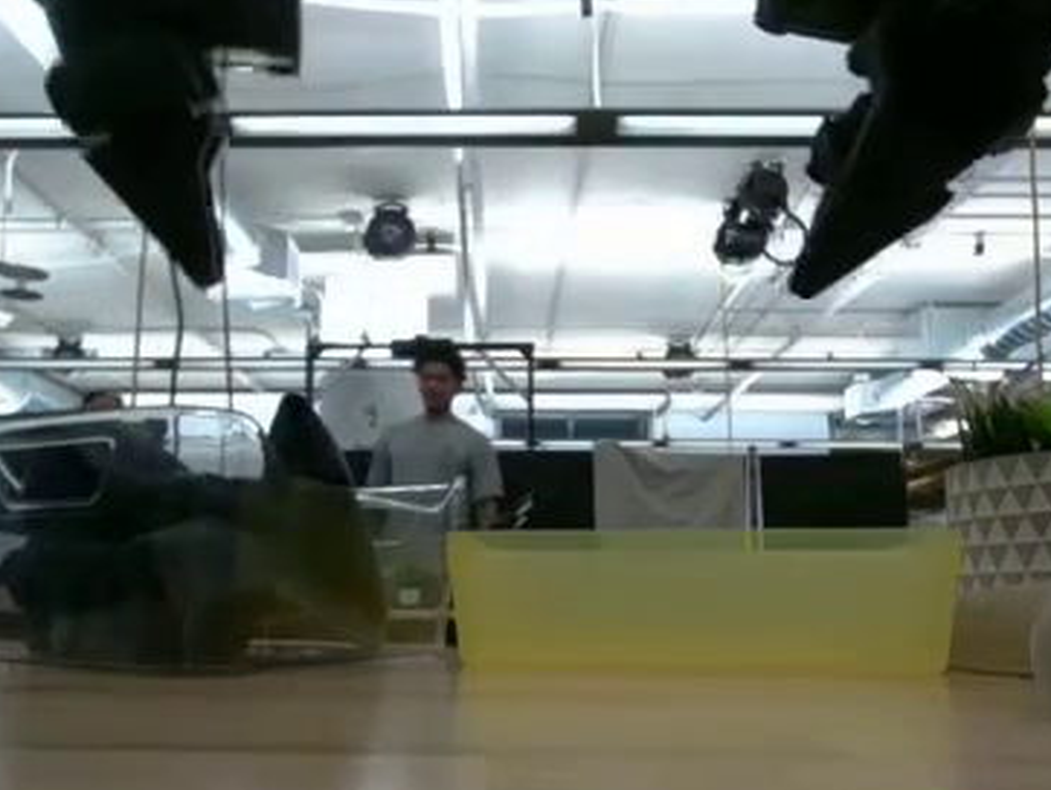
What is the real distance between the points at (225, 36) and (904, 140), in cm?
29.2
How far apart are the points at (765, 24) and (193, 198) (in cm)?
25.5
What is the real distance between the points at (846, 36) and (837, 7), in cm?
1.8
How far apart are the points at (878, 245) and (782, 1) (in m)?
0.10
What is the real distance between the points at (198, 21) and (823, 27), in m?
0.27
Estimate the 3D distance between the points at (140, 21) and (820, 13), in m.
0.29
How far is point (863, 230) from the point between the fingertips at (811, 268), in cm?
2.8
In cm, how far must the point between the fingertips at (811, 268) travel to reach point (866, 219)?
3.0
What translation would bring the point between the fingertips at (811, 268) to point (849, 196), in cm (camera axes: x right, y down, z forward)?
0.4, -1.8, -2.6
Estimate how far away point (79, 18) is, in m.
0.41
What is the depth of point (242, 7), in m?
0.42
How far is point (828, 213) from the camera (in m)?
0.33
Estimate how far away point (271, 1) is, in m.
0.43
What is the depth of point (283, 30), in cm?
43.0
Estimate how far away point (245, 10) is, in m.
0.42
